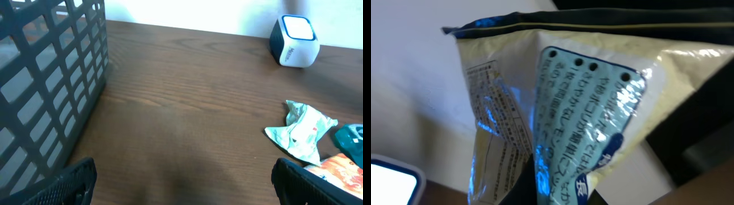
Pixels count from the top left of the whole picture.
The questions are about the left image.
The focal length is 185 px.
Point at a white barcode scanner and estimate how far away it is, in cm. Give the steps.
Pixel: (295, 41)
Endpoints: (269, 39), (318, 42)
Apparent size = sqrt((318 - 269)**2 + (42 - 39)**2) = 49 px
Physical size ~ 11.6 cm
Distance = focal length * physical size / apparent size = 185 * 11.6 / 49 = 43.8 cm
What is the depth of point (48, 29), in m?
0.16
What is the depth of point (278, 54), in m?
0.45
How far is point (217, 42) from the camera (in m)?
0.51
